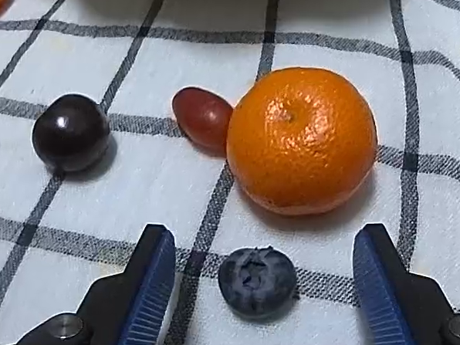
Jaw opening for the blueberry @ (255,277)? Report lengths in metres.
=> 0.021 m.
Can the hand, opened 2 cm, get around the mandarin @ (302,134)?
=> No.
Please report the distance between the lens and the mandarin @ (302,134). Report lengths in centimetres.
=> 13.3 cm.
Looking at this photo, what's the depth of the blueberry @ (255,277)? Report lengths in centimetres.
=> 12.4 cm.
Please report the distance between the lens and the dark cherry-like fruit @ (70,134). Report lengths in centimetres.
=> 15.2 cm.
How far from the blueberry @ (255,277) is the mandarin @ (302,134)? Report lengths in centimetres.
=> 4.2 cm.
